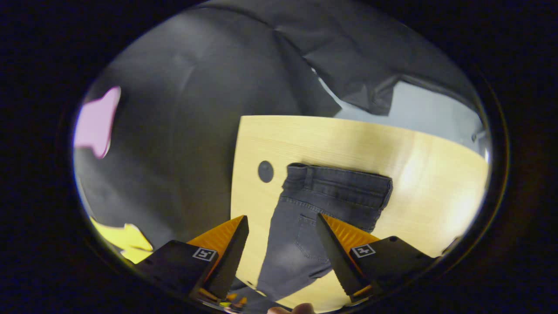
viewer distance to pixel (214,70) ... 32.1 cm.
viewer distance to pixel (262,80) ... 44.5 cm.
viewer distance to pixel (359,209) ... 18.1 cm.
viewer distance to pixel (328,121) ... 23.9 cm.
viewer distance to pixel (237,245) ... 9.2 cm.
